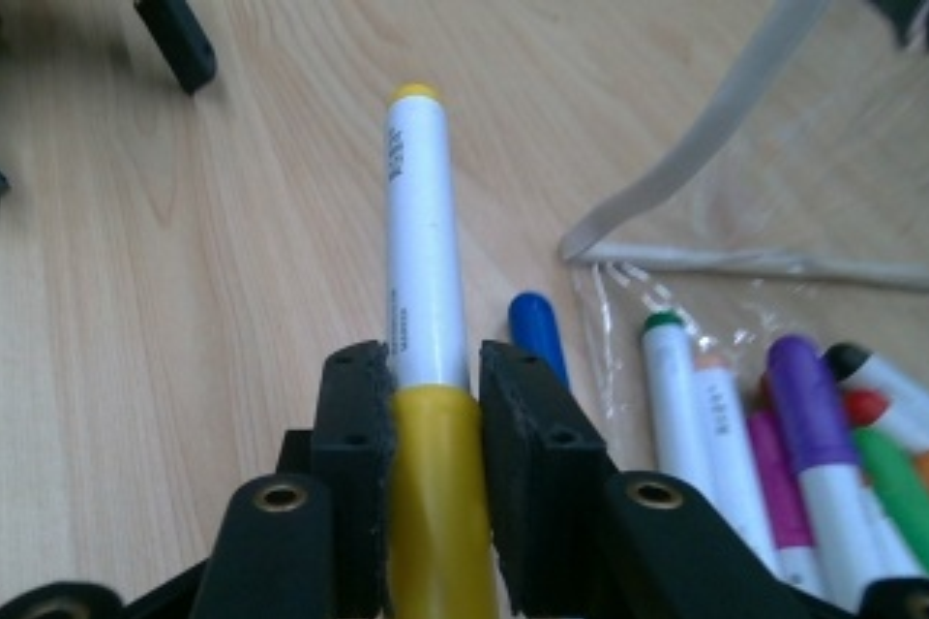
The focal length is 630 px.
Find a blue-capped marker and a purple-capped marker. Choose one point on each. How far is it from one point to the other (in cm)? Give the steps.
Blue-capped marker: at (532, 315), depth ≈ 21.7 cm
Purple-capped marker: at (823, 454), depth ≈ 19.3 cm
Gap in the image plane ≈ 9.5 cm
Depth gap = 21.7 - 19.3 = 2.4 cm
Total distance = sqrt(gap in the image plane^2 + depth gap^2) = sqrt(9.5^2 + 2.4^2) = 9.8 cm
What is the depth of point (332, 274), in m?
0.231
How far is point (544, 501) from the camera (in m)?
0.075
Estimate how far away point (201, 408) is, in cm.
19.5
